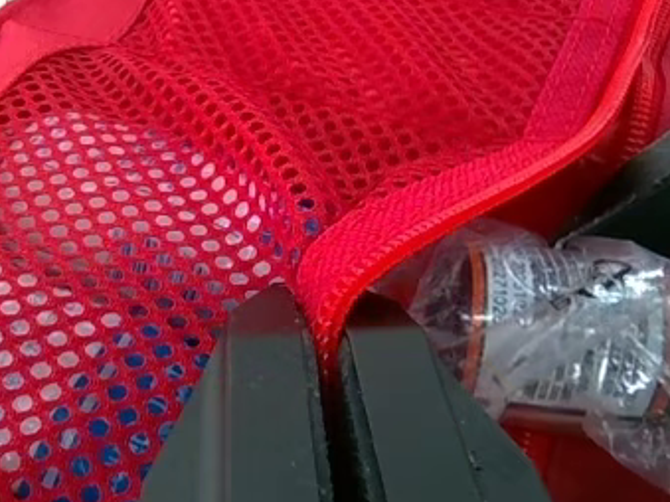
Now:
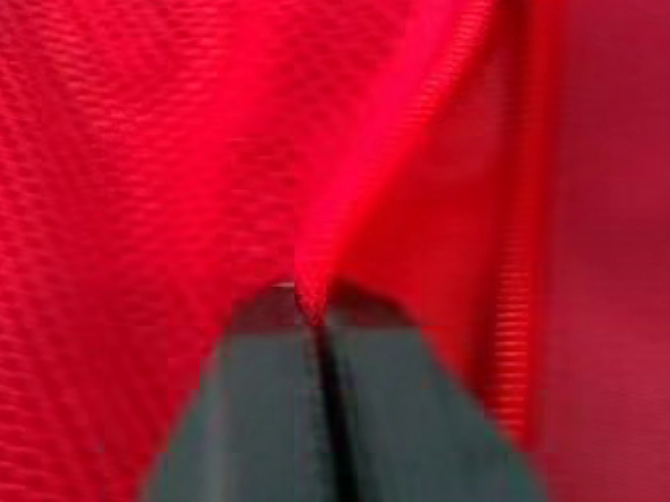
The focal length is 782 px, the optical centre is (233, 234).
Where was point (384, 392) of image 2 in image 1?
on the gripper
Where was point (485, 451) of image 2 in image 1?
on the gripper
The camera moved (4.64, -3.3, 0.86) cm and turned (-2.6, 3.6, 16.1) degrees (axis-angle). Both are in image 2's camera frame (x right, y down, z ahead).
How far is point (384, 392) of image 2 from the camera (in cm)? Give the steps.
Match in image 1: it moves with the camera, so can't triangulate
Depth by eye: about 6.7 cm
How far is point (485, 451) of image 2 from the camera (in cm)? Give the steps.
Match in image 1: it moves with the camera, so can't triangulate
Depth by eye: about 6.3 cm
